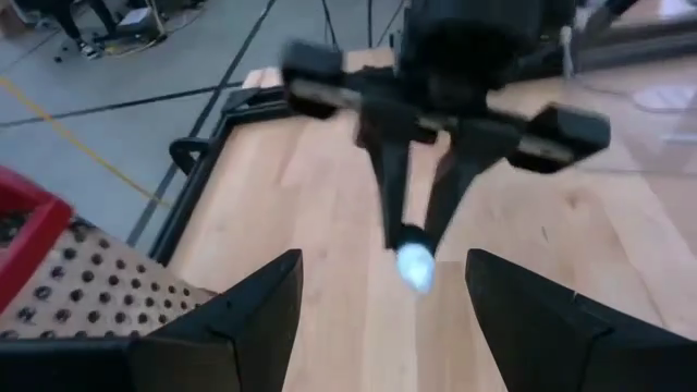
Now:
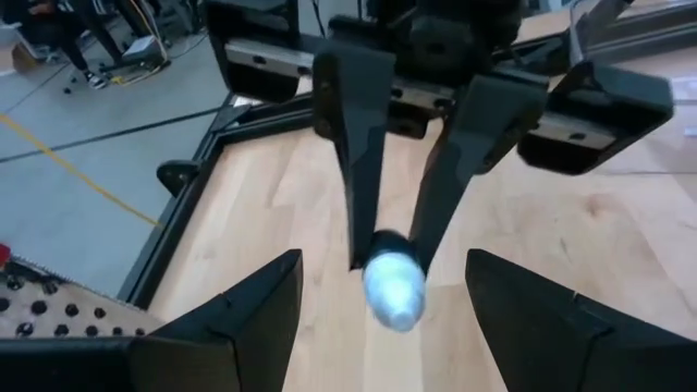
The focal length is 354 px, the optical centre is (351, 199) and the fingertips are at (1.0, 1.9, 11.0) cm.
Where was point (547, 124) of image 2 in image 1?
[526, 142]
